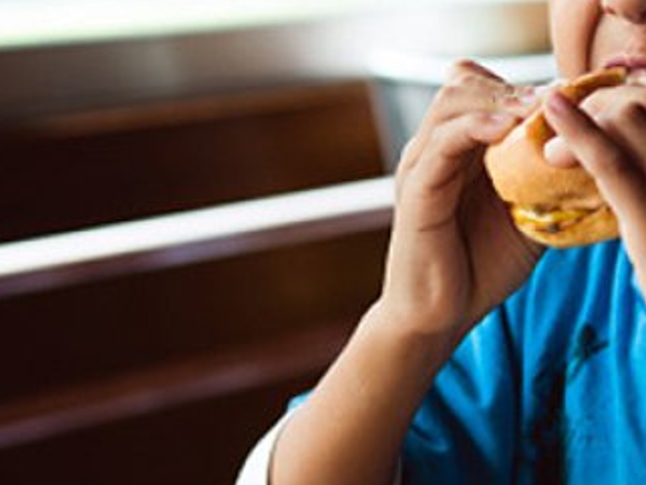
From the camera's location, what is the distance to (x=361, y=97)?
202 inches

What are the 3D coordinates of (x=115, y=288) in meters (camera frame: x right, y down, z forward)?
(-0.47, 0.11, 4.23)

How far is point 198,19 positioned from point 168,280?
0.89 metres

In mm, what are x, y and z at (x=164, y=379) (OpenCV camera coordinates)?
(-374, 323, 4378)

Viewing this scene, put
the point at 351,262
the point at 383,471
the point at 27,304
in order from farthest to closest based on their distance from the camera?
the point at 351,262, the point at 27,304, the point at 383,471

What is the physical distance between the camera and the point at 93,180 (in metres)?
4.35

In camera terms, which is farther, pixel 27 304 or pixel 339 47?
pixel 339 47

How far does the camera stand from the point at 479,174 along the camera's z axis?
1.28 m

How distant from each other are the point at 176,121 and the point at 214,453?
81 centimetres

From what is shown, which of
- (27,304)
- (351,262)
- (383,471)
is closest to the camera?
(383,471)

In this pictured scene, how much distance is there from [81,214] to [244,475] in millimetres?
3055

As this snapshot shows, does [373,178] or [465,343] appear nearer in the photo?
[465,343]

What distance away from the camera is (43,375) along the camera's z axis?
13.6 ft

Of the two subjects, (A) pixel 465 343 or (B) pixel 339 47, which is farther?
(B) pixel 339 47

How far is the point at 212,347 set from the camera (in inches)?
179

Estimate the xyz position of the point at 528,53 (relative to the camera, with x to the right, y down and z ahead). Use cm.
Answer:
(64, -59, 573)

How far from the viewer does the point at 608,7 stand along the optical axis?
122 centimetres

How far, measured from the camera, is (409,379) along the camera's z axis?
1.27 m

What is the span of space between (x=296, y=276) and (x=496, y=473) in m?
3.33

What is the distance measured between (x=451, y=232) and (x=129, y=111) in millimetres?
3282

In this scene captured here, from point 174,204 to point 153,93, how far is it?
30 centimetres

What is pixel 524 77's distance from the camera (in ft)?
12.5

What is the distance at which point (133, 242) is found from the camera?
14.3ft
